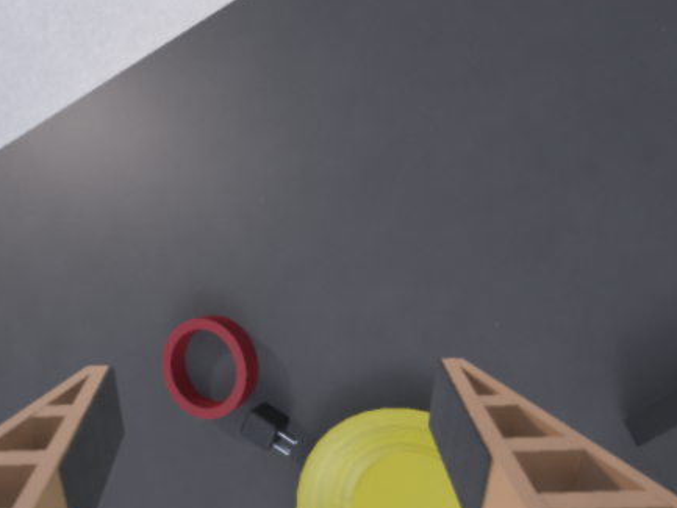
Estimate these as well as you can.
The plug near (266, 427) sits 17.2 inches from the camera.
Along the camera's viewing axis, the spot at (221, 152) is 19.1 inches out.
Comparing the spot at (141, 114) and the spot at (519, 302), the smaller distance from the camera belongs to the spot at (519, 302).
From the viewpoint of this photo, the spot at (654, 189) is 14.5 inches away.
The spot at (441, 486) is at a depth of 16.4 inches.
